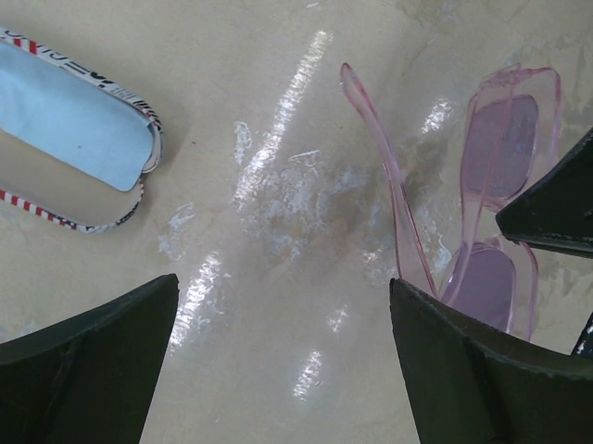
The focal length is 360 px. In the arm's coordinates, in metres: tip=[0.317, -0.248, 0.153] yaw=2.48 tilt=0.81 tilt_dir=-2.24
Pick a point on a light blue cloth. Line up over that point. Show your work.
Light blue cloth: pixel (52, 110)
Going straight down, the gripper lands at: (288, 250)
Error right in the picture ~ -0.170 m
Error up in the picture ~ 0.102 m
Picture right, in the arm's axes = (cos(yaw), sin(yaw)) = (cos(2.48), sin(2.48)) = (-0.789, 0.614)
Picture up, in the arm's axes = (-sin(yaw), cos(yaw)) = (-0.614, -0.789)
Move = error right * picture right + error up * picture up = -0.170 * (-0.789, 0.614) + 0.102 * (-0.614, -0.789) = (0.072, -0.185) m
Target = tip + move = (0.317, -0.248) + (0.072, -0.185) = (0.389, -0.433) m
Length of the move = sqrt(0.072**2 + (-0.185)**2) = 0.199 m
Already lined up (within 0.02 m)? 0.199 >= 0.02, so no
